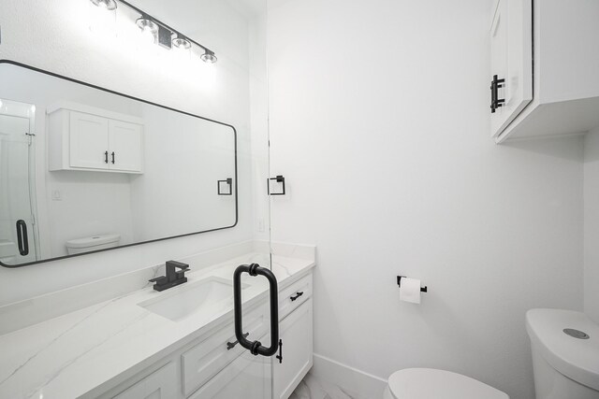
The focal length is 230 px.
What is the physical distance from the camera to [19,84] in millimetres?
828

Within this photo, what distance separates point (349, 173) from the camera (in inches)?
62.9

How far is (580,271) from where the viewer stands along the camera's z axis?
42.4 inches

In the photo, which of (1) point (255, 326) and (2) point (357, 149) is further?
(2) point (357, 149)

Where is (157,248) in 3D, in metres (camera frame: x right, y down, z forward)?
(-0.77, 0.26, 1.26)

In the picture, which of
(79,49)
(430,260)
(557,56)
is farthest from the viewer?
(430,260)

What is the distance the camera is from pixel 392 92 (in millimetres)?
1449

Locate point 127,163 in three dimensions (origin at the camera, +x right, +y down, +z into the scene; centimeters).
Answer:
(-77, -16, 104)

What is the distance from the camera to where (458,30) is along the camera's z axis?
127 centimetres

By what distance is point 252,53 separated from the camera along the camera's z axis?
3.65 ft

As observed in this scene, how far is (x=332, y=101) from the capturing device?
1.63m

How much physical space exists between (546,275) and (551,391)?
1.74 feet

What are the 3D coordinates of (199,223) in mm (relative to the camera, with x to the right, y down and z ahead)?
(-567, 138, 1323)

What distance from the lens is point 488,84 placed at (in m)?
1.21

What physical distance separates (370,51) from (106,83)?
1.48m

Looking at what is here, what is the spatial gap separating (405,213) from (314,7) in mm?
1577

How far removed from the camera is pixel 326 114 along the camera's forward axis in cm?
166

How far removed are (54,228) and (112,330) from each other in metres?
0.47

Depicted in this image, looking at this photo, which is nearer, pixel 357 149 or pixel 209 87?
pixel 209 87

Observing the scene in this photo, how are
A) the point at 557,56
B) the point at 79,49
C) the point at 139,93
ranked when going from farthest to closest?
the point at 139,93 > the point at 79,49 > the point at 557,56

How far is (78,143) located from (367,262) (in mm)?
1613

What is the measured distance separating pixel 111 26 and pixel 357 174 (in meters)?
1.47

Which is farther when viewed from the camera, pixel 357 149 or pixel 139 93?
pixel 357 149
